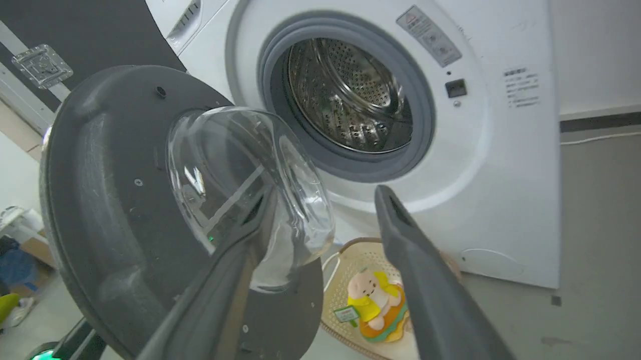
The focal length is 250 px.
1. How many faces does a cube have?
Six faces
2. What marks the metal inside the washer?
Small round holes
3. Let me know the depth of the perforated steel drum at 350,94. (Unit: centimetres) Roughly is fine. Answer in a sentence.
It's 82 centimetres away.
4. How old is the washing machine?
The photo can't show how old the washing machine is.
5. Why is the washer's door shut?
It isn't shut; the door is open.
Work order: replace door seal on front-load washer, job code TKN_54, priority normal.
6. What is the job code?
The job code is TKN_54.
